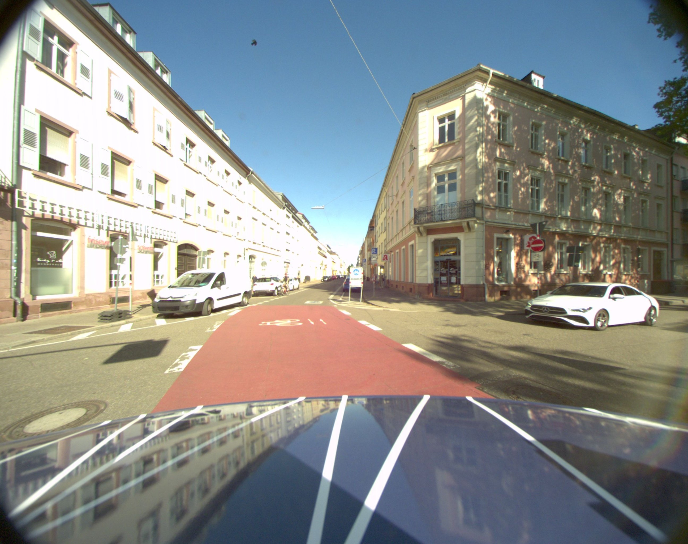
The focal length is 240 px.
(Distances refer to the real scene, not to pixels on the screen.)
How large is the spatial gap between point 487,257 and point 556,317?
612 centimetres

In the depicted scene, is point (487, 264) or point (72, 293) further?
point (487, 264)

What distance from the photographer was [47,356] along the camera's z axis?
5.28 meters

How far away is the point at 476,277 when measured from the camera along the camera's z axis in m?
12.6

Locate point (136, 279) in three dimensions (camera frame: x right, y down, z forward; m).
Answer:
(-10.44, 0.23, 12.09)

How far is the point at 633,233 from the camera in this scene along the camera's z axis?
18254mm

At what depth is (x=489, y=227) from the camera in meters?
13.0

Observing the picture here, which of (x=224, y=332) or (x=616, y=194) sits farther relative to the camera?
(x=616, y=194)

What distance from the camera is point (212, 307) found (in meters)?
9.81

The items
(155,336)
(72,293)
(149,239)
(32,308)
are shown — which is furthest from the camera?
(149,239)

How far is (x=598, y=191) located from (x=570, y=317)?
1586cm

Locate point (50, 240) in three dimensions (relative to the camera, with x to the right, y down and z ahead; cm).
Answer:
(-1078, -125, 885)

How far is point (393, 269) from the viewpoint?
24.9 m

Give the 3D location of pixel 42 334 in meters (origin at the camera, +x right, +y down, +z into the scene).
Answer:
(-8.95, 1.75, 7.13)

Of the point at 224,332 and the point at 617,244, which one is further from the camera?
the point at 617,244

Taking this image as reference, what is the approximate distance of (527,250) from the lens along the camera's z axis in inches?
537

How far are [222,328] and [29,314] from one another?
6.75 metres

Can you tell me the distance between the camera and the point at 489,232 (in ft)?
42.4

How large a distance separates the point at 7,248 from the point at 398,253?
70.2 feet

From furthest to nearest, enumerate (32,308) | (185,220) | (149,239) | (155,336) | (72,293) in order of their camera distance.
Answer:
(185,220), (149,239), (72,293), (32,308), (155,336)

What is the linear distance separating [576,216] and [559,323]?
13064 millimetres

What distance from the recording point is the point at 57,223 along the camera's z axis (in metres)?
8.89

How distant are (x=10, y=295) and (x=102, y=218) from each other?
4185 millimetres
